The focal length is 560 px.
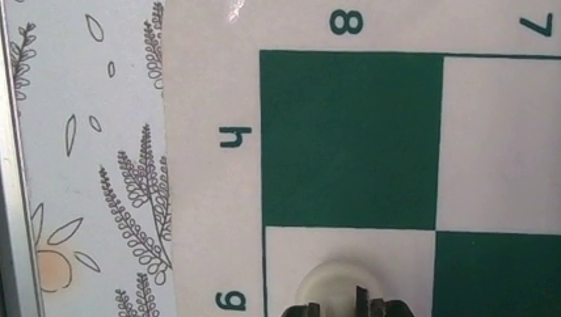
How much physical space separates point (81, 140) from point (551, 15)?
0.331ft

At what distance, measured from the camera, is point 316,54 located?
112 mm

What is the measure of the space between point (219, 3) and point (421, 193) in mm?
57

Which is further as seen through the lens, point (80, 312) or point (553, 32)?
point (80, 312)

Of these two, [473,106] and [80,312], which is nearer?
[473,106]

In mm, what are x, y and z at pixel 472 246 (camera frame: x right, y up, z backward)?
(41, -19, -117)

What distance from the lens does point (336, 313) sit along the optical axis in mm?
117

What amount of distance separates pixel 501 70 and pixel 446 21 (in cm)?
1.5

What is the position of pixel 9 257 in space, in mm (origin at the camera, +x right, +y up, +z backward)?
(-62, -23, -137)

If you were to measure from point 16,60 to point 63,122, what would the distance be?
16 millimetres

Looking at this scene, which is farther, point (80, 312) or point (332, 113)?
point (80, 312)

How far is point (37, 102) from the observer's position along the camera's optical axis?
0.126 m

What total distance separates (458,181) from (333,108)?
0.030 meters

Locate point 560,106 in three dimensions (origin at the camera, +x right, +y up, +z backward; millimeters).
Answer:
(56, 10, -108)

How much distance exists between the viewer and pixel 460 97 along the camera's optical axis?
0.110 m

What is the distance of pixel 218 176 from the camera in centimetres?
12.2

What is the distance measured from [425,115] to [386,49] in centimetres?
1.6

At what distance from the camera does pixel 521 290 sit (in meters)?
0.118

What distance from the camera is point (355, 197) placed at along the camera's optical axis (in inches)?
4.66

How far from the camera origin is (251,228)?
0.124m

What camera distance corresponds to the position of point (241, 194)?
122mm
